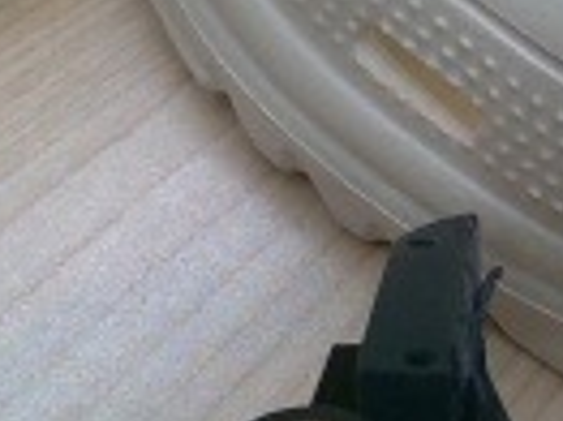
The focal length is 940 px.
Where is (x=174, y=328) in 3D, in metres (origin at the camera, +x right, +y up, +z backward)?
(-0.014, -0.017, -0.137)

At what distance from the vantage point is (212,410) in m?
0.13

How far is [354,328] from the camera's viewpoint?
0.14 meters

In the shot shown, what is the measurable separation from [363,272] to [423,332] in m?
0.06

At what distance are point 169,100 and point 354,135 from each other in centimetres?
3.5

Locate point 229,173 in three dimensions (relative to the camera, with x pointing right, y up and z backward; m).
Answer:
(-0.007, 0.005, -0.145)

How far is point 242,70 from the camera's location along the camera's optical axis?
0.441ft

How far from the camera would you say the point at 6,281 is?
13.8 centimetres

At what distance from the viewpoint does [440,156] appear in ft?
0.39

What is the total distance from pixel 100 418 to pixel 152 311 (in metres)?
0.02

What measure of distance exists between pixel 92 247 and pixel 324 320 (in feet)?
0.11

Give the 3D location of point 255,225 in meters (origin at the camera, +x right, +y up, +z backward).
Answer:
(-0.003, -0.002, -0.143)

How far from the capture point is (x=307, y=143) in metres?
0.13

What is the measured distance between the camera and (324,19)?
0.12 metres

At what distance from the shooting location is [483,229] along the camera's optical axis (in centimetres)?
11.7

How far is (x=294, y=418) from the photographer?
7.5 centimetres

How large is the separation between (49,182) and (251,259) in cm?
3.0

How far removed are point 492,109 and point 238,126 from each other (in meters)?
0.05
